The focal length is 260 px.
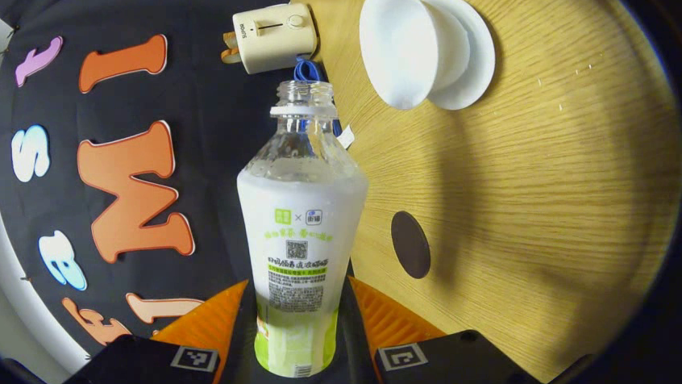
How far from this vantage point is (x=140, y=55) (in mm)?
386

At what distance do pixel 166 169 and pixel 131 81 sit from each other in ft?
0.895

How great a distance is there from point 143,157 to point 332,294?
1.680 feet

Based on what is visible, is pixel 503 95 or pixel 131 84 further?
pixel 131 84

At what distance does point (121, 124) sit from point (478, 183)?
2.063 feet

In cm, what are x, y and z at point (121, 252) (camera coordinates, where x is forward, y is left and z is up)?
(39.3, 46.2, -16.5)

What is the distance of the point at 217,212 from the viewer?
18.31 inches

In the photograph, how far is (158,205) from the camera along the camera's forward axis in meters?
0.420

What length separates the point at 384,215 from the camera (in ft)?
1.105

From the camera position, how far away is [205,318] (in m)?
0.090

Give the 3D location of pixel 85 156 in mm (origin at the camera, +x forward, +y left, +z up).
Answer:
(354, 558, 76)

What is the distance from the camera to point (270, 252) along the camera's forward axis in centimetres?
9.5

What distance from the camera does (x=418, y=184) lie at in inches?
9.52

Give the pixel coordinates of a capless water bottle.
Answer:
(301, 216)

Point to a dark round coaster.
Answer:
(410, 244)

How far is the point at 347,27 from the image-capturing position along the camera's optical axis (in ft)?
0.856

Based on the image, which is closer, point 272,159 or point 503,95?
point 272,159

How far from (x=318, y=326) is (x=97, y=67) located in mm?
753

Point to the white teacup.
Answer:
(404, 46)

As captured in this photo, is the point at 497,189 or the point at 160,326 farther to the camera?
the point at 160,326
